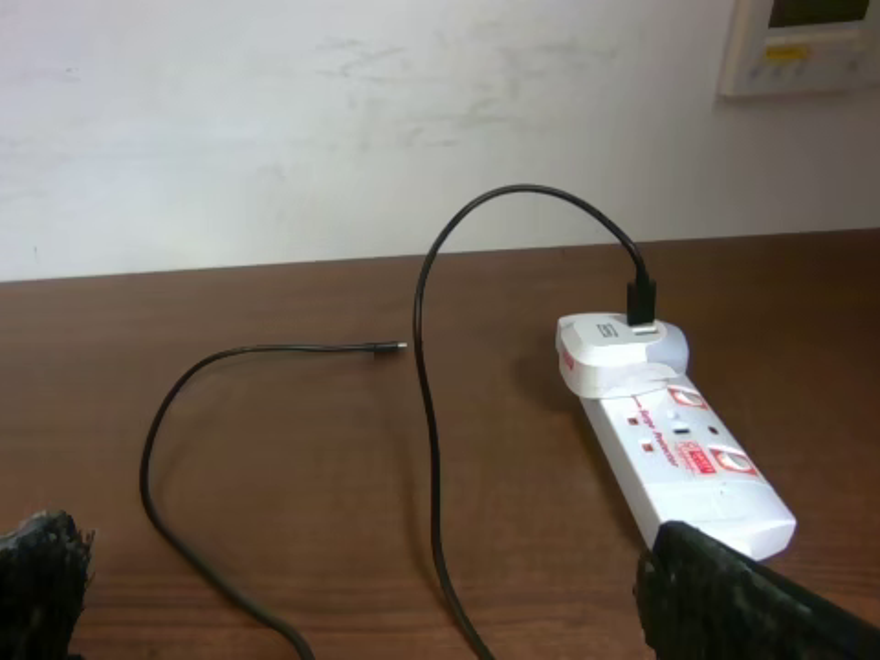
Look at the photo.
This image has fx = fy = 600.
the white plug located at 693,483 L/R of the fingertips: right
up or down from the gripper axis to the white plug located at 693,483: down
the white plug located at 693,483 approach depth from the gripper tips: 6.4 inches
